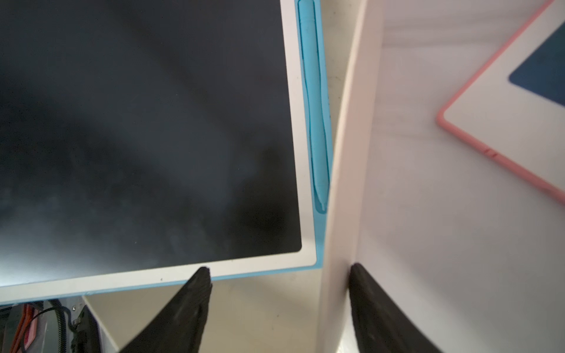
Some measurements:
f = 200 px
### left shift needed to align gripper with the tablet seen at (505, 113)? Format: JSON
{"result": false}

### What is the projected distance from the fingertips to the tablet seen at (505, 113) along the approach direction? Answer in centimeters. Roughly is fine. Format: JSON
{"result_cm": 3}

